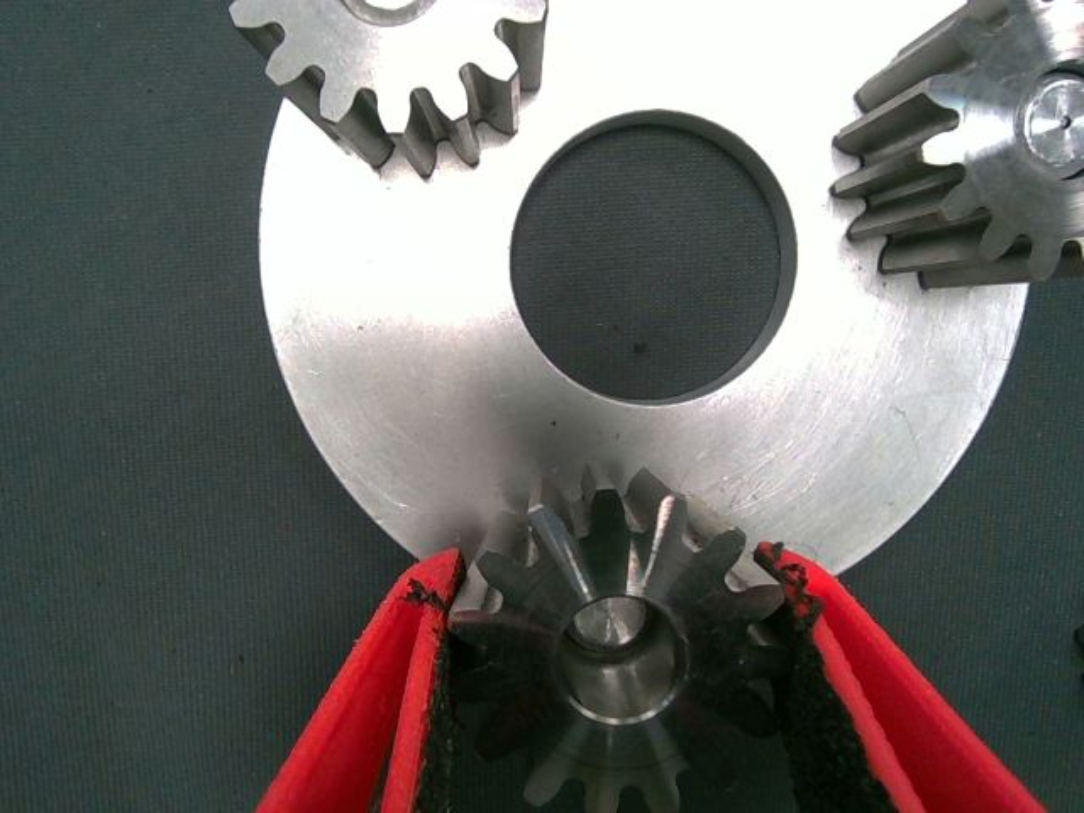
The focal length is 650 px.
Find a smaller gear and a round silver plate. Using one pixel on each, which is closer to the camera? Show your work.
Smaller gear: pixel (619, 661), depth ≈ 8.1 cm
Round silver plate: pixel (431, 398), depth ≈ 11.3 cm
Depths: 8.1 < 11.3
Closer: smaller gear
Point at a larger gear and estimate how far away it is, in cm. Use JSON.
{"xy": [390, 75], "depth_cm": 8.1}
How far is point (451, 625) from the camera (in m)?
0.078
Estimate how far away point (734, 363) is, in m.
0.121
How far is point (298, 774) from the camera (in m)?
0.059
